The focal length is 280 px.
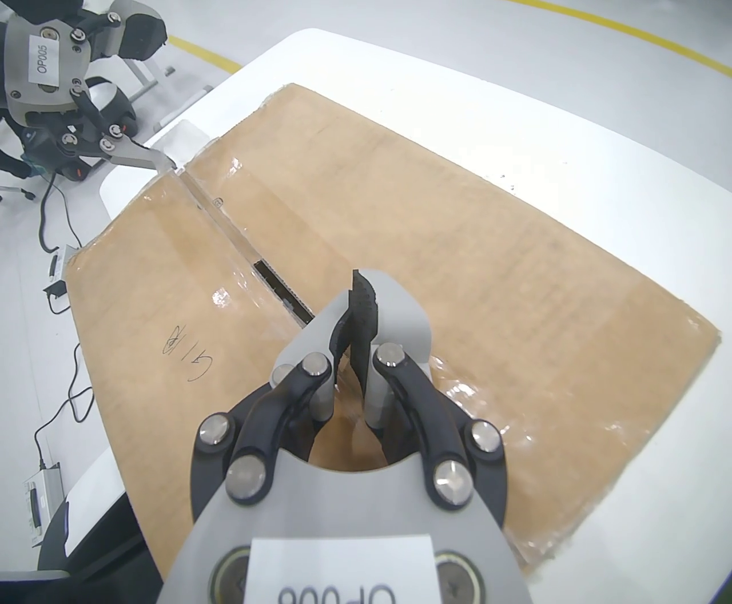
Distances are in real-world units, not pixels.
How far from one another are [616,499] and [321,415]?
27.8cm

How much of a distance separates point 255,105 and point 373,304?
23.11 inches

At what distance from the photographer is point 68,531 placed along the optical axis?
537 millimetres

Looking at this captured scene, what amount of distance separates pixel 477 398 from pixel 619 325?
66mm

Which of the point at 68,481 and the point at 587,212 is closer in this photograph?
the point at 587,212

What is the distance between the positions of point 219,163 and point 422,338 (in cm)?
20.2

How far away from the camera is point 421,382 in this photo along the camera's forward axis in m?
0.080

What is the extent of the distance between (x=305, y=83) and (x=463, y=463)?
0.637 meters

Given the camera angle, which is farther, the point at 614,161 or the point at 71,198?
the point at 71,198

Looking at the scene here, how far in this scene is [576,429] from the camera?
0.097m

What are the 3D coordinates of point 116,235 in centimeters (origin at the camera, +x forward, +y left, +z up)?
(19.6, 17.2, 4.5)

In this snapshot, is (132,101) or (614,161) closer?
(614,161)

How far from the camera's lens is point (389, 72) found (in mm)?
459

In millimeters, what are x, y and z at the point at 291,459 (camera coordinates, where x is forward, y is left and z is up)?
(64, 14, -38)

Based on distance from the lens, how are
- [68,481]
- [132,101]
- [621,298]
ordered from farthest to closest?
[132,101] → [68,481] → [621,298]

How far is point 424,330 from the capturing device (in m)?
0.097

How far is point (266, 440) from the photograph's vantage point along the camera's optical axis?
0.213ft

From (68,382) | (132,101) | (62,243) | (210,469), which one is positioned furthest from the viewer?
(132,101)

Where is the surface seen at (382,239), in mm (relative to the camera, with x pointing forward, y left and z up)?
(145, -16, 30)

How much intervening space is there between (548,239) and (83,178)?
2.555 metres

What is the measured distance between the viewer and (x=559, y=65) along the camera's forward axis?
3.935 ft

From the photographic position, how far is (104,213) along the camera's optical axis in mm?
1514

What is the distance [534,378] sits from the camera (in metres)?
0.107
